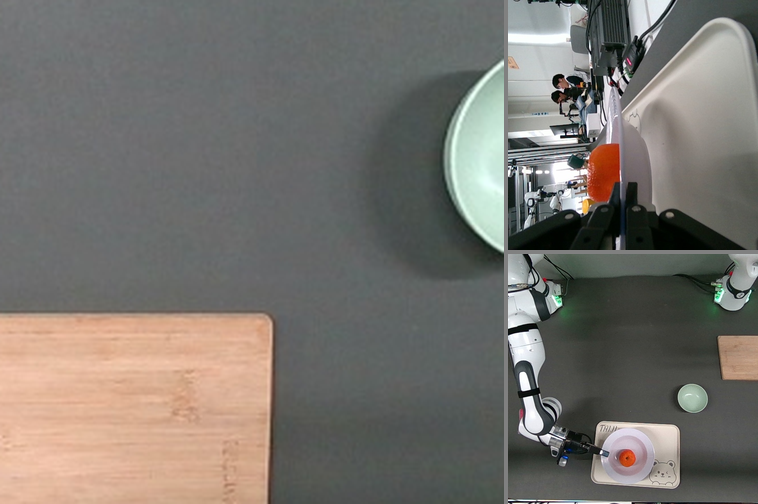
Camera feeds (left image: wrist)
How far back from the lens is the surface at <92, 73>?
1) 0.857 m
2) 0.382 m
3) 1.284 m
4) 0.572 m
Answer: 4)
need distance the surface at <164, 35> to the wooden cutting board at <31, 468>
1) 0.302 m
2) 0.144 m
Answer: 1)
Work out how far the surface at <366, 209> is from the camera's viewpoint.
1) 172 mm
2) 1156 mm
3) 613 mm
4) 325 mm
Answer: 3)
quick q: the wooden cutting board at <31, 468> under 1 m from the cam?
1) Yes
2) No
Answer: 1)
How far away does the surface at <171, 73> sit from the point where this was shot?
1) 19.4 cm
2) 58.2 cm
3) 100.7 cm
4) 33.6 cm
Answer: 2)
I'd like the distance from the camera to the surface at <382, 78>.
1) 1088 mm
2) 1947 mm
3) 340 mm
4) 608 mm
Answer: 4)
